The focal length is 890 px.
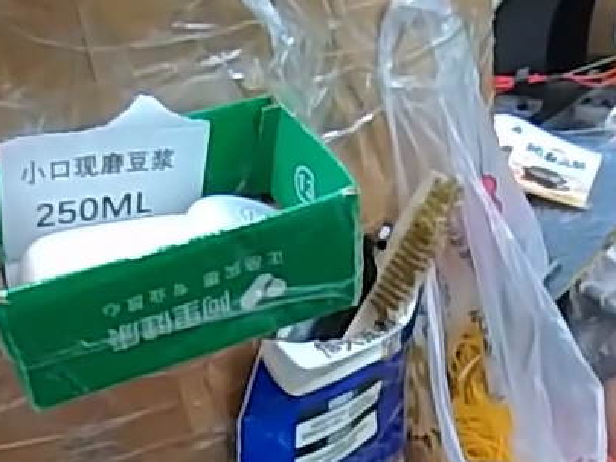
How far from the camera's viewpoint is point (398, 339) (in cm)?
56.7

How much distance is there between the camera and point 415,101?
530 millimetres

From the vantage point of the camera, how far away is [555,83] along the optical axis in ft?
3.748

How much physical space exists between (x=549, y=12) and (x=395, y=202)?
0.663 meters

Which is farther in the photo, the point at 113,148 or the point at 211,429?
the point at 211,429

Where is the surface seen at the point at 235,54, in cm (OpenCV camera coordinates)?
(-3.5, -8.4, 41.8)

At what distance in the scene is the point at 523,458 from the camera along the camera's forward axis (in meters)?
0.564

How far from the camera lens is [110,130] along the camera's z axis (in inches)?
14.82

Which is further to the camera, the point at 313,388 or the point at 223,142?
the point at 313,388

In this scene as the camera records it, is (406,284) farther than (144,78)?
Yes

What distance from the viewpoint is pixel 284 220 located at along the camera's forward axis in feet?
1.138

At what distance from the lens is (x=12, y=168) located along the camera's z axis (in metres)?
0.364

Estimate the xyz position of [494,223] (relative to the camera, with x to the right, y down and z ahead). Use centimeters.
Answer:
(11.2, -0.5, 55.0)

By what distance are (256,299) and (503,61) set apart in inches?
33.66

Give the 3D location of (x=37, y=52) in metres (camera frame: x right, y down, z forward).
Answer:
(-0.117, -0.077, 0.373)

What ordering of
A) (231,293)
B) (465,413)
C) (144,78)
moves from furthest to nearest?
(465,413) > (144,78) > (231,293)

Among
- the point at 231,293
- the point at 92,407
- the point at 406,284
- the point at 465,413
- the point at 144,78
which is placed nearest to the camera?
the point at 231,293

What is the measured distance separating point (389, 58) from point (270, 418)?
212mm

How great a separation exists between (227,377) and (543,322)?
7.63 inches

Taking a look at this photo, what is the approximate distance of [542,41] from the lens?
1.130 metres

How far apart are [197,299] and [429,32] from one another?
0.858ft

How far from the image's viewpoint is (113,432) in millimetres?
479

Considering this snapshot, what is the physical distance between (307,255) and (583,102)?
944 mm
